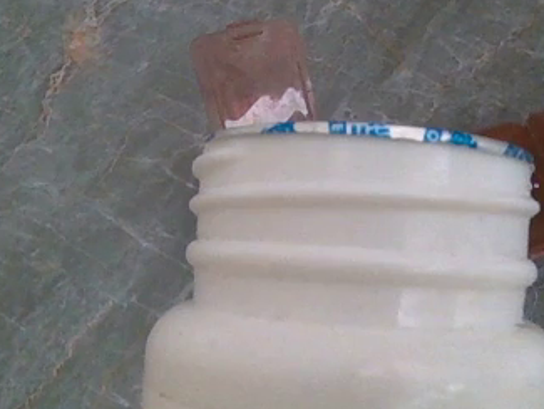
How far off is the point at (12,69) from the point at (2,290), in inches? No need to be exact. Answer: 3
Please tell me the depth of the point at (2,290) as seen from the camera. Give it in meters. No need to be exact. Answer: 0.18
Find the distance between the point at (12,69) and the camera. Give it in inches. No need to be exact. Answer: 8
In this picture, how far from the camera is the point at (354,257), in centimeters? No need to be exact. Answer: 6
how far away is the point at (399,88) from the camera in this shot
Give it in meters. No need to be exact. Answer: 0.21
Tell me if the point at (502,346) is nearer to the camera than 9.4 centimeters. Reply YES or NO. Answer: YES.
